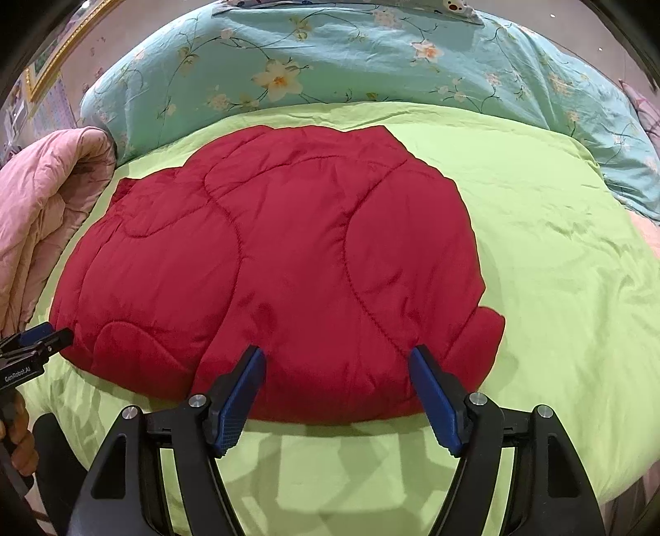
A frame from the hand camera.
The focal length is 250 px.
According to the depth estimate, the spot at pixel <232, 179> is 19 cm from the camera.
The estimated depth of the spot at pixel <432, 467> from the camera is 12 cm.
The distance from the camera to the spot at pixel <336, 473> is 12 cm.
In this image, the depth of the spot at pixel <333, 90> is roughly 43 cm.
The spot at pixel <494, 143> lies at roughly 36 cm from the camera.
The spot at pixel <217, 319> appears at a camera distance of 13 cm.
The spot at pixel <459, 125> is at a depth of 40 cm.
